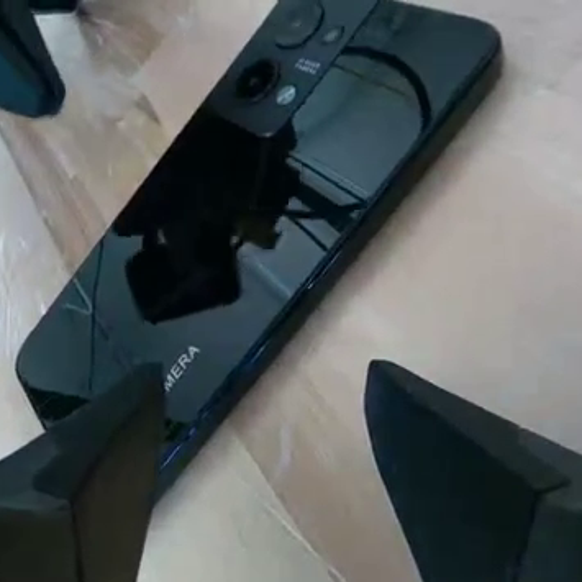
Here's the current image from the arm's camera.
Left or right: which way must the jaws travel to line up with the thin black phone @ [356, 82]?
Pretty sure it's right.
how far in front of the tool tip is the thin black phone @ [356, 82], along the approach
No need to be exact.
Roughly 0.06 m.
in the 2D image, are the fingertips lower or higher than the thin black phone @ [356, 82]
The fingertips are lower in the 2D image.
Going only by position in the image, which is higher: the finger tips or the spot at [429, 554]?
The finger tips are higher in the image.
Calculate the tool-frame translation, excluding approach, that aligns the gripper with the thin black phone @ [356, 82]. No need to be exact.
Move the gripper 0.03 m right and 0.06 m up.
